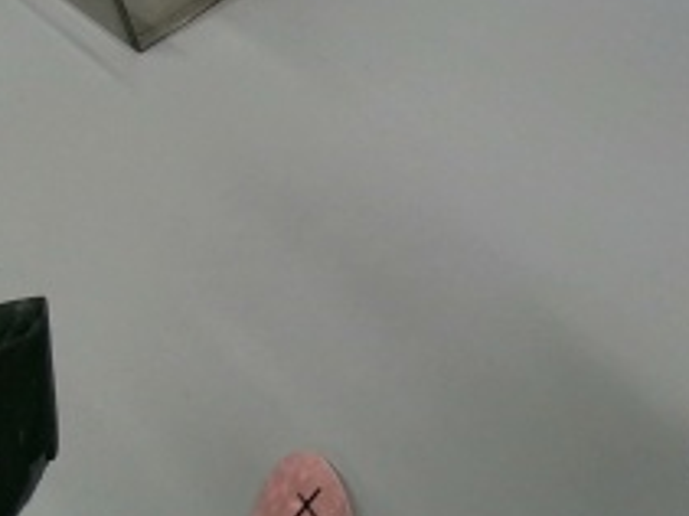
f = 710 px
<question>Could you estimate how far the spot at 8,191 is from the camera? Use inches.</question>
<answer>8.4 inches.</answer>
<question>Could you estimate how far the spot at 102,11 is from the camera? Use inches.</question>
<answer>9.9 inches.</answer>
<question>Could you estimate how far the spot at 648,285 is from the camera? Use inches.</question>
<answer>7.2 inches.</answer>
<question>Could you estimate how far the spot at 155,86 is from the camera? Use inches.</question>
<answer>9.4 inches.</answer>
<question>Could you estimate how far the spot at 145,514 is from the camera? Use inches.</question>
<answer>6.0 inches.</answer>
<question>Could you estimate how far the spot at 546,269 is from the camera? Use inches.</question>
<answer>7.4 inches.</answer>
